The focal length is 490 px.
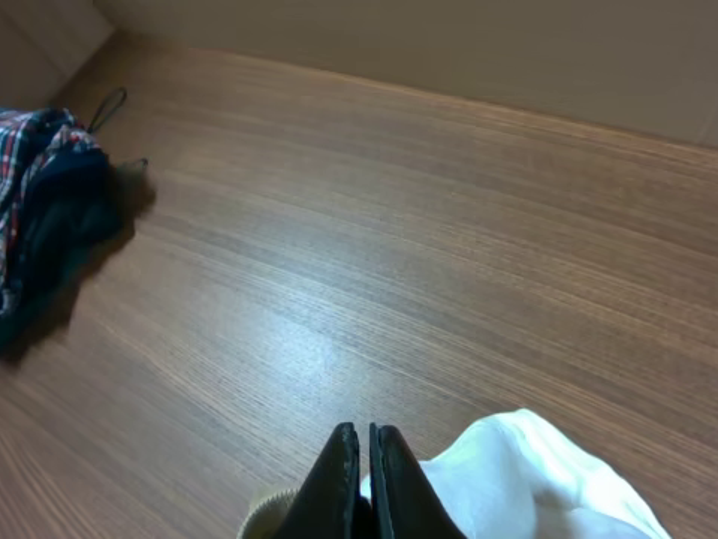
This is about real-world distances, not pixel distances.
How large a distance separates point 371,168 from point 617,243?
0.23 m

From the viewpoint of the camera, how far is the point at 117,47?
75.3 cm

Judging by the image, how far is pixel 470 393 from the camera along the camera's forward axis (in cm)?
35.5

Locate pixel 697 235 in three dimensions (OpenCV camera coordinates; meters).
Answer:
(0.257, -0.026, 0.357)

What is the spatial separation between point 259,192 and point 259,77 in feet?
0.61

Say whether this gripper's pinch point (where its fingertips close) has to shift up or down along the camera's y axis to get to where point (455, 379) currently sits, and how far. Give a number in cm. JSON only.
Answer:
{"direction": "down", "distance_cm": 4.8}

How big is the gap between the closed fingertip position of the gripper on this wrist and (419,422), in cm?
27.6

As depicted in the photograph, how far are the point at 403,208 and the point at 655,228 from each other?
209 millimetres

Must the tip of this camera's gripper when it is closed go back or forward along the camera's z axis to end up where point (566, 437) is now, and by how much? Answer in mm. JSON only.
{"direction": "forward", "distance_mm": 227}

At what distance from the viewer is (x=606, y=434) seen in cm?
31.6

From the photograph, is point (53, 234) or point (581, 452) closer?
point (581, 452)

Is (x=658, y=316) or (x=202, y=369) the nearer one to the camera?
(x=658, y=316)

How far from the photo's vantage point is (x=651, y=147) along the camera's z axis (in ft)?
1.32

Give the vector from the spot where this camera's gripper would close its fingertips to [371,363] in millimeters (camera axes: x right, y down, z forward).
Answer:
(7, 40, 295)

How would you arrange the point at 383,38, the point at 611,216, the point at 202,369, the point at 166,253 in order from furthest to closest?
1. the point at 166,253
2. the point at 383,38
3. the point at 202,369
4. the point at 611,216

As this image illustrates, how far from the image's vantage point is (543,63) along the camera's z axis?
0.40 m

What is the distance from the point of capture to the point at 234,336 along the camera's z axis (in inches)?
17.36

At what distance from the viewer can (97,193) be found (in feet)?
1.75

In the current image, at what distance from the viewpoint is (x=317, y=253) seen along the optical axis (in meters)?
0.46

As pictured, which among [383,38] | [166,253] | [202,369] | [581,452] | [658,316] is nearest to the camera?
[581,452]

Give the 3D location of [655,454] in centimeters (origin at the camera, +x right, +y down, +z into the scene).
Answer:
(19.0, 11.9, 30.2)

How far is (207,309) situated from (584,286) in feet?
1.09

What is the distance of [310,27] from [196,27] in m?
0.21

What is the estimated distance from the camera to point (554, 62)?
393 mm

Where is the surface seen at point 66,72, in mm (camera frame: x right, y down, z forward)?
(-446, -300, 749)

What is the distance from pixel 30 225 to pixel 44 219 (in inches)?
0.53

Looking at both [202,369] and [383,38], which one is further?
[383,38]
